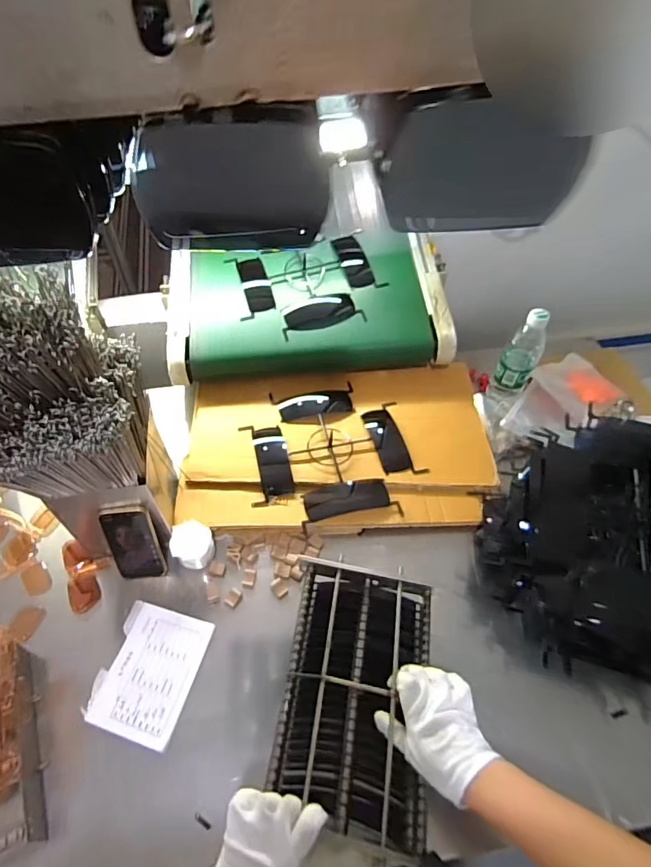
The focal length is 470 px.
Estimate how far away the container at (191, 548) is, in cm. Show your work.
Endpoints: (191, 520), (191, 570)
Physical size ≈ 8.6 cm
Size in pixels = 570 - 520 = 50 px
Depth = focal length · physical size / size in pixels = 470 · 8.6 / 50 = 80.8 cm
